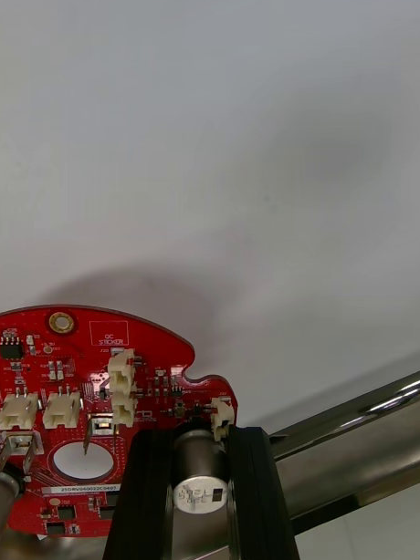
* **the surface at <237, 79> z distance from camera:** 10.7 centimeters
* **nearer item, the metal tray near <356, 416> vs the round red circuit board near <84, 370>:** the round red circuit board
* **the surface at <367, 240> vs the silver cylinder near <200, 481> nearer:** the silver cylinder near <200, 481>
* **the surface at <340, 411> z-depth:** 15.9 centimeters
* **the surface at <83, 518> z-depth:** 11.6 centimeters
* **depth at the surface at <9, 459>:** 10.7 centimeters
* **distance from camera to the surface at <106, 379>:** 10.0 centimeters
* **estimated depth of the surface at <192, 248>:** 12.3 centimeters
